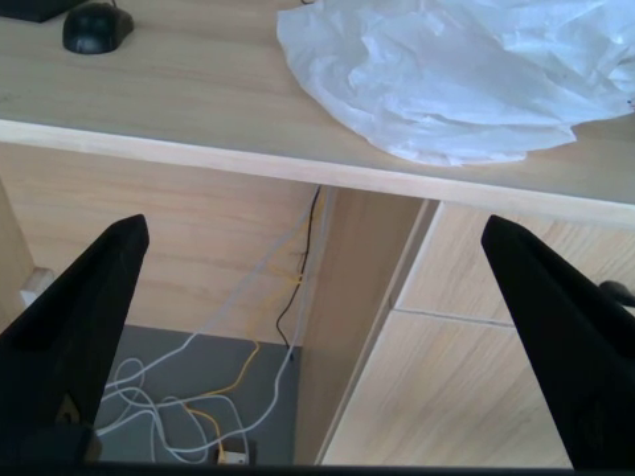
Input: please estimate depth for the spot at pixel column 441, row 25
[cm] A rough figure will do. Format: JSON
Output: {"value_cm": 28}
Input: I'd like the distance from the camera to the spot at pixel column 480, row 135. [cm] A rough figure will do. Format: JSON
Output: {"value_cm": 30}
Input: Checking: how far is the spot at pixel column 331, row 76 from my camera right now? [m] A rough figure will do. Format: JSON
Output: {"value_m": 0.32}
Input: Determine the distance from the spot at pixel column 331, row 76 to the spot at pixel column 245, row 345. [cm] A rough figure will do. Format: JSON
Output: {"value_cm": 100}
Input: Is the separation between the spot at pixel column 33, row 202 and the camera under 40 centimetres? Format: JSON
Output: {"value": false}
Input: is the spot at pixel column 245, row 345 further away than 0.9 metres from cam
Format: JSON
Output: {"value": true}
